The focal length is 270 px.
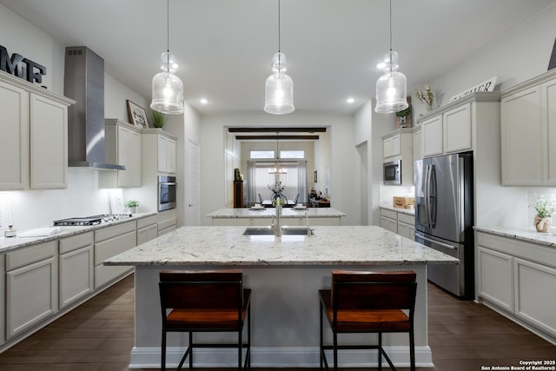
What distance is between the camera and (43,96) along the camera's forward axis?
2.67 metres

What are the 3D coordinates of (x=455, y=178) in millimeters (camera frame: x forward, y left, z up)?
(3059, -2019, 79)

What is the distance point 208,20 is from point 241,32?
0.40 m

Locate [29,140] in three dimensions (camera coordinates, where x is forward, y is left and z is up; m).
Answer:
(2.52, 2.33, 0.42)

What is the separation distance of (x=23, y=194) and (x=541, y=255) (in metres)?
4.91

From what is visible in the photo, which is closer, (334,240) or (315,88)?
(334,240)

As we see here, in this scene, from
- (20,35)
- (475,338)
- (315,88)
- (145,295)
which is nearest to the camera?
(145,295)

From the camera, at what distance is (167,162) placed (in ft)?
16.3

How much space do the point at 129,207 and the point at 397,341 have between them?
4.18m

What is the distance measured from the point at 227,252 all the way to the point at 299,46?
2760 millimetres

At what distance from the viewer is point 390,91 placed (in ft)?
7.15

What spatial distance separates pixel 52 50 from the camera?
319 cm

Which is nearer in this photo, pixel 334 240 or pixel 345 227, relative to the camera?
pixel 334 240

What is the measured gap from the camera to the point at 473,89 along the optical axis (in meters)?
3.61

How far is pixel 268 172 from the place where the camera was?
38.4 feet

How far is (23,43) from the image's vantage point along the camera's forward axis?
2.83 m

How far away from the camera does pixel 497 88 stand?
332 centimetres

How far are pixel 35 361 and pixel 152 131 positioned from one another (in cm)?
343

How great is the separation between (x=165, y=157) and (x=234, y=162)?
480 cm

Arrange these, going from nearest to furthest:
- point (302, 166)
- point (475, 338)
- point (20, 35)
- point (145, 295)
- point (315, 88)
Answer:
point (145, 295) < point (475, 338) < point (20, 35) < point (315, 88) < point (302, 166)

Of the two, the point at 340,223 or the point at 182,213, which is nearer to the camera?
the point at 340,223

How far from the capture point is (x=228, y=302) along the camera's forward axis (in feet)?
4.90

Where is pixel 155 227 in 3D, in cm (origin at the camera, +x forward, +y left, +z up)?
(455, 208, -71)
